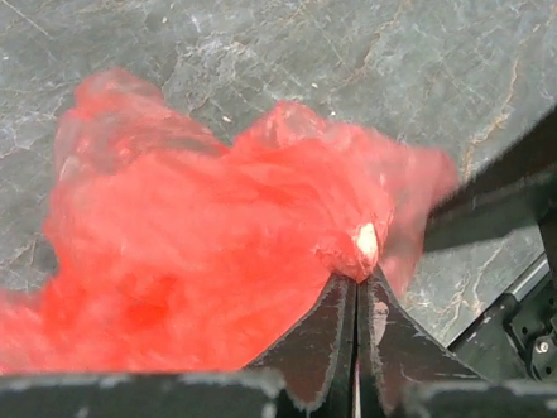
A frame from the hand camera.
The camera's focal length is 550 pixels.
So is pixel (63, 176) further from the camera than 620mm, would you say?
No
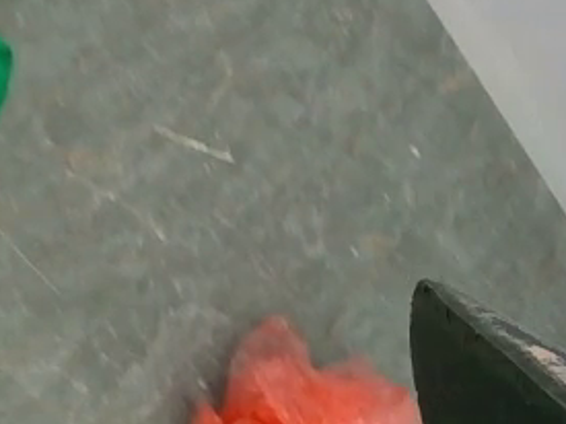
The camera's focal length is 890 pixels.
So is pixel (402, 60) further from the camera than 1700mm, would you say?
No
